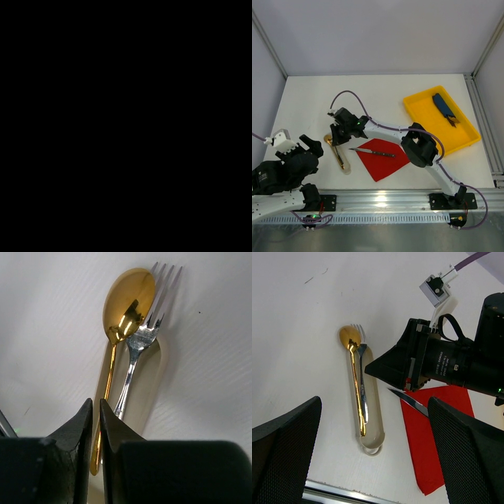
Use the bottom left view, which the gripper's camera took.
Would the gripper still be short of the gold metal spoon at (129, 299) after advancing 40 millimeters in the direction it points? Answer: Yes.
How far left/right must the TCP travel to sit in line with the gold metal spoon at (129, 299)? Answer: 25 millimeters to the right.
